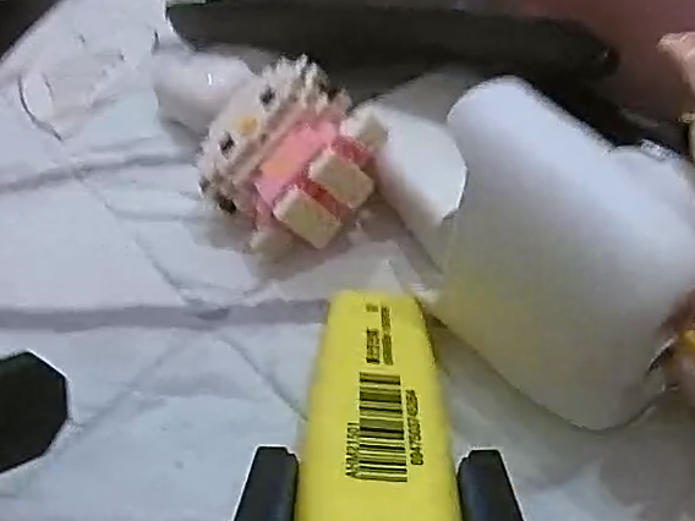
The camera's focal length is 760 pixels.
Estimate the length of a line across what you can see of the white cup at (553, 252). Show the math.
Actual span ≈ 4.8 cm
Endpoints: (494, 371), (608, 144)
Span in the image = sqrt((608 - 494)^2 + (371 - 144)^2) = 254 px
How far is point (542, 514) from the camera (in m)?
0.13
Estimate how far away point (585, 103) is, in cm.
18.8
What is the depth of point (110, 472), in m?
0.16
